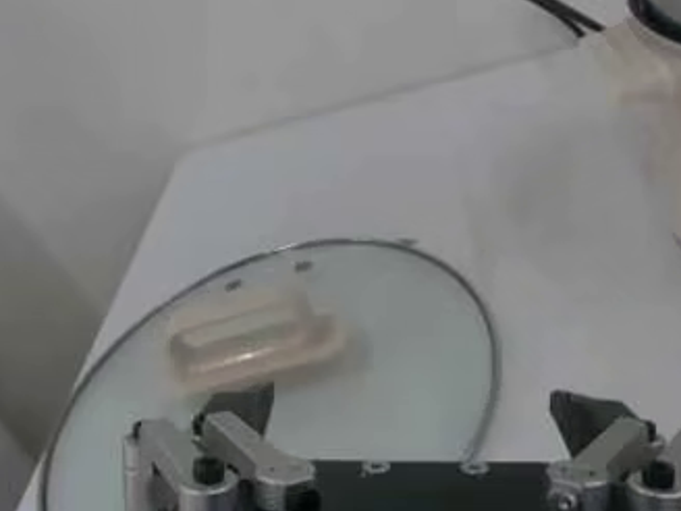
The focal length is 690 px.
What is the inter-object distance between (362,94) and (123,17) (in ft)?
0.844

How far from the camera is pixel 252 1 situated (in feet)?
2.252

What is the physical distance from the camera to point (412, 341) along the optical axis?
0.421m

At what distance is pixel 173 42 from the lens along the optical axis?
2.345 ft

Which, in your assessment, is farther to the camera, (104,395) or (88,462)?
(104,395)

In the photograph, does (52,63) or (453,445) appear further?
(52,63)

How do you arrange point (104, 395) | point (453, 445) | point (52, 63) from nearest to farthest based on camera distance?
point (453, 445), point (104, 395), point (52, 63)

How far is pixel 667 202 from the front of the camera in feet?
1.338

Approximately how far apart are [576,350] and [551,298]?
1.90 inches

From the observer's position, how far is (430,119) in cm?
66.3

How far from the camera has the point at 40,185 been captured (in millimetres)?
822

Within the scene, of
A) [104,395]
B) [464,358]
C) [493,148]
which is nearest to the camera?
[464,358]

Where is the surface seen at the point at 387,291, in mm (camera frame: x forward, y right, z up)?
(465, 32, -24)

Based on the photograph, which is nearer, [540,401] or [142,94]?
[540,401]

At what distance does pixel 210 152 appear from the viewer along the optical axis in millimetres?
754

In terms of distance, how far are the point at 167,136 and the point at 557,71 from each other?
429 millimetres

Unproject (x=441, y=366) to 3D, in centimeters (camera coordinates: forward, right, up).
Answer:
(39.6, 5.9, -6.4)

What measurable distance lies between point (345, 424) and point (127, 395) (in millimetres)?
163

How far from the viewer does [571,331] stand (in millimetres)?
396

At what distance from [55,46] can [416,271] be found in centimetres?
48.6

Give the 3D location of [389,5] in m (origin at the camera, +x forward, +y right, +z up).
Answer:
(0.682, 0.050, 0.253)

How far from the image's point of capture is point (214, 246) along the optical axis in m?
0.593

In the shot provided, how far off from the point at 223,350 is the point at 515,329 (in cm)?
17.7
